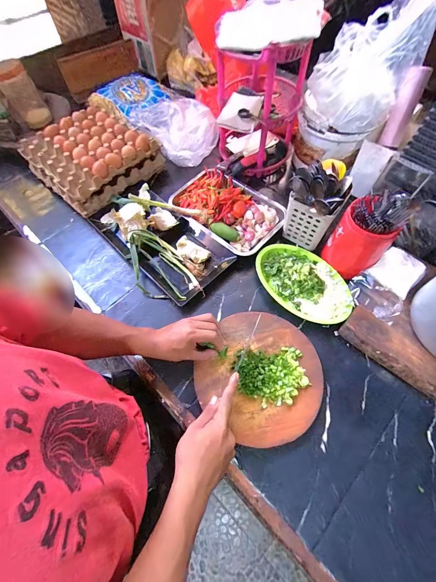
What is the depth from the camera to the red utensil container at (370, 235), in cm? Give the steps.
Opposite edges: (406, 193), (340, 275)
Physical size across the view ≈ 23.0 cm
Size in pixels = √((406 - 340)² + (275 - 193)²) = 105 px
Focal length ≈ 250 px
Distance = focal length × physical size / size in pixels = 250 × 23.0 / 105 = 54.8 cm
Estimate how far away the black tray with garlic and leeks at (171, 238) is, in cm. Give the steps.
Opposite edges: (113, 203), (203, 293)
Physical size across the view ≈ 33.3 cm
Size in pixels = √((203 - 113)² + (293 - 203)²) = 127 px
Distance = focal length × physical size / size in pixels = 250 × 33.3 / 127 = 65.6 cm
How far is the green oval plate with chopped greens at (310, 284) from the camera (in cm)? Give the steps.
Opposite edges: (259, 252), (349, 317)
Physical size across the view ≈ 26.0 cm
Size in pixels = √((349 - 259)² + (317 - 252)²) = 111 px
Distance = focal length × physical size / size in pixels = 250 × 26.0 / 111 = 58.6 cm
